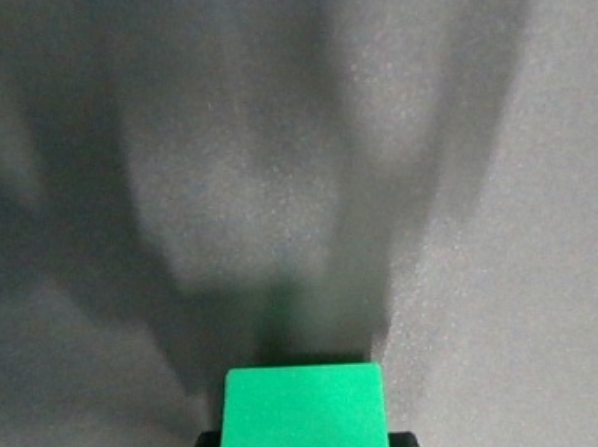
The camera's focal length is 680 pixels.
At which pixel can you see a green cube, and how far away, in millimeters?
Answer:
(306, 446), 136 millimetres
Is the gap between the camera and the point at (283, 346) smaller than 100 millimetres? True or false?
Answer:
False.
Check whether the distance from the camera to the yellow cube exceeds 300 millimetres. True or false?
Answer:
The camera can't see the yellow cube from here.
